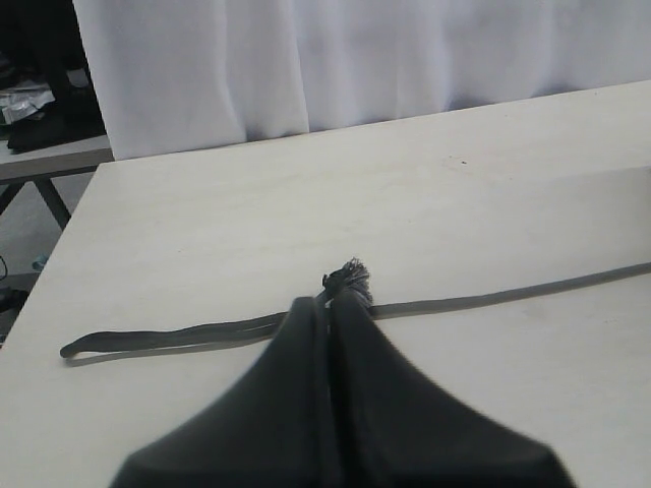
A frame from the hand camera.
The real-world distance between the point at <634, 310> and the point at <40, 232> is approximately 1803 mm.
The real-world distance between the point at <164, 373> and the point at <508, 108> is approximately 536 mm.
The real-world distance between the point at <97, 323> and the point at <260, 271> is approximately 135 mm.
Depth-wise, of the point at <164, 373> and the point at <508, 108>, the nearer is the point at <164, 373>.
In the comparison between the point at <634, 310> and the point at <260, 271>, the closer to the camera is the point at <634, 310>.
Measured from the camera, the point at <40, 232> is 1718 mm away.
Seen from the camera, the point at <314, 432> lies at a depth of 63 mm.
